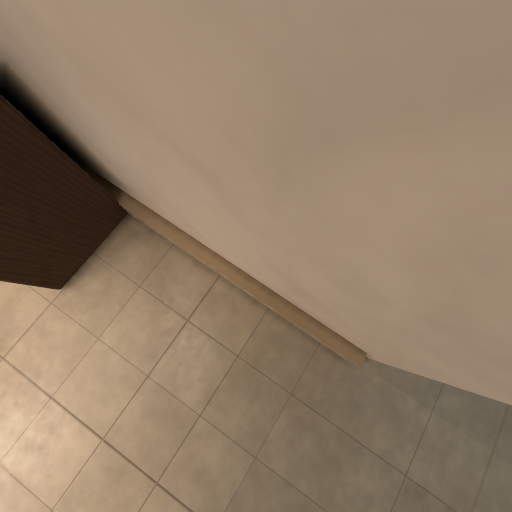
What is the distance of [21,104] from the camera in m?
1.052

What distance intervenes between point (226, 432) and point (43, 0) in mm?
1591

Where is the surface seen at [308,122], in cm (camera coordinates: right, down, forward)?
(5.6, -14.1, 26.0)

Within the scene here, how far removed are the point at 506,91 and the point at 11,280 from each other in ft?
5.229

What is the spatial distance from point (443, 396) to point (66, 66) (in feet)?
6.648

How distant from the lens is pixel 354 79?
0.649ft

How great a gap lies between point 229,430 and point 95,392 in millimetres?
737

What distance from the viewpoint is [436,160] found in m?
0.214

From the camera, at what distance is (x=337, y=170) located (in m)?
0.294

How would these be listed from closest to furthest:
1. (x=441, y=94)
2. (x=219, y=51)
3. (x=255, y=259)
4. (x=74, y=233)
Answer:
(x=441, y=94)
(x=219, y=51)
(x=255, y=259)
(x=74, y=233)

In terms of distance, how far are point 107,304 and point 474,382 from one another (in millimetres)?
1630

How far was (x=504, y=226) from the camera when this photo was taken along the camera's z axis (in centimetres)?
23.0

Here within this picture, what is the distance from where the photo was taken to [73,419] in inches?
49.82

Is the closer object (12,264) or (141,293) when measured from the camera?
(12,264)

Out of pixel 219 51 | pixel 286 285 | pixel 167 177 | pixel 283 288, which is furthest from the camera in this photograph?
pixel 283 288

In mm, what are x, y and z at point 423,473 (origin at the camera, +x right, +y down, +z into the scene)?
(866, 1124, 1268)

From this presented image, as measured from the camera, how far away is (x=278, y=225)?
0.538 m

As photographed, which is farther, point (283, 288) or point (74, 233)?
point (74, 233)

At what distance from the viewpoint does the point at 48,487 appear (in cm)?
119.1

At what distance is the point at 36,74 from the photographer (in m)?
0.625

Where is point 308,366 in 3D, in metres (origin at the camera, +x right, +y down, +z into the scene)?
(0.294, 0.618, 1.373)

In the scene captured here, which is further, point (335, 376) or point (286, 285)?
point (335, 376)

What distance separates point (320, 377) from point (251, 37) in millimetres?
1481
